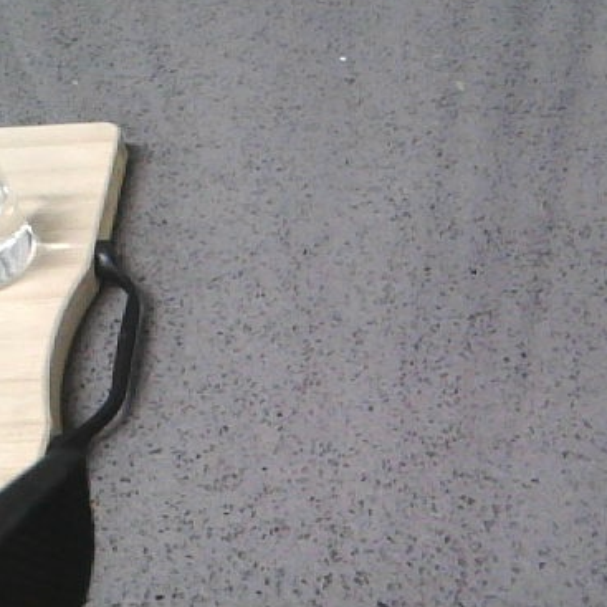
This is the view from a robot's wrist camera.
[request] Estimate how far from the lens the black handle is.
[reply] About 35.1 cm
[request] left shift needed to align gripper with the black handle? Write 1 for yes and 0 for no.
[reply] 1
